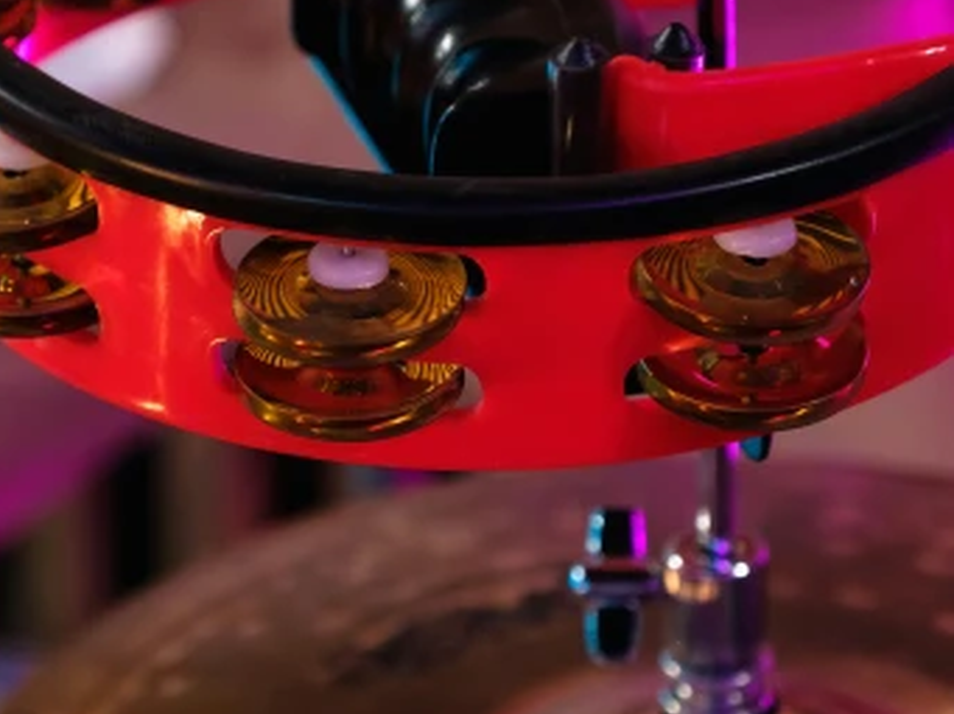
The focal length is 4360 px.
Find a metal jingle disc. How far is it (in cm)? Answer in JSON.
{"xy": [759, 284], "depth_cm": 91.7}
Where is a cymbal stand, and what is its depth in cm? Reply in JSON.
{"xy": [720, 550], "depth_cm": 107.5}
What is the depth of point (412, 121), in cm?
99.4
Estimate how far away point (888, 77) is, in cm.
92.7
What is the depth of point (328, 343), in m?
0.919
